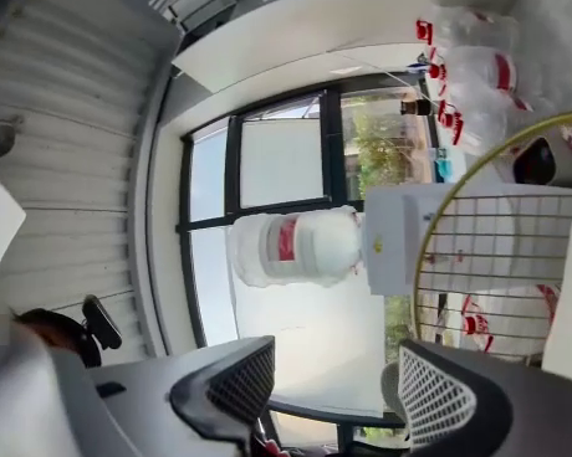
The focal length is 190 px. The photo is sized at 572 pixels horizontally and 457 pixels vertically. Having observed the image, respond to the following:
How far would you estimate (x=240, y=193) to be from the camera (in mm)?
1518

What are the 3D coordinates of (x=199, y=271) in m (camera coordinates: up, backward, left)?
(-0.379, -1.706, 0.812)

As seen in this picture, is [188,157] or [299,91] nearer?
[299,91]

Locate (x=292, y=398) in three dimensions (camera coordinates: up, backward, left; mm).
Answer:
(-1452, -1262, 18)

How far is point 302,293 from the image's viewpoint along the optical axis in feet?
4.078

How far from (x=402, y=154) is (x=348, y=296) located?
102.0cm

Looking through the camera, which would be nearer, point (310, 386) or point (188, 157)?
point (310, 386)

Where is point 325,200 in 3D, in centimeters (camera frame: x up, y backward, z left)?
(17.5, -113.4, -23.6)

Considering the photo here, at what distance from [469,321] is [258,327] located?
4.634 feet

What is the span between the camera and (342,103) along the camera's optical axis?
1265 millimetres

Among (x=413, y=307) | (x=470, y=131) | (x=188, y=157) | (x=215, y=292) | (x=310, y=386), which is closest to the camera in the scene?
(x=413, y=307)

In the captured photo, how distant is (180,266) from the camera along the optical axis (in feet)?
5.695

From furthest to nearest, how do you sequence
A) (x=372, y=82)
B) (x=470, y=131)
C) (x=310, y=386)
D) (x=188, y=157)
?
(x=188, y=157), (x=310, y=386), (x=372, y=82), (x=470, y=131)

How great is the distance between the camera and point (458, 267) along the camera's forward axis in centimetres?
33.4

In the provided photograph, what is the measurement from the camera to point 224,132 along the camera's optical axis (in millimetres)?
1690

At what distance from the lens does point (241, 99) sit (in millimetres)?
1352

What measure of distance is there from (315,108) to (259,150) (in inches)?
21.40

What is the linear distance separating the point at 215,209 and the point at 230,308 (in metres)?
0.856

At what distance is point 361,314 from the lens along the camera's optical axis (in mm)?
1061

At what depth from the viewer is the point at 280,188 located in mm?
1381

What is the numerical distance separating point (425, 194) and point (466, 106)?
0.505 meters

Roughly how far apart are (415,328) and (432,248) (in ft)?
0.670

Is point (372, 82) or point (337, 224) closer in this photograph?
point (337, 224)
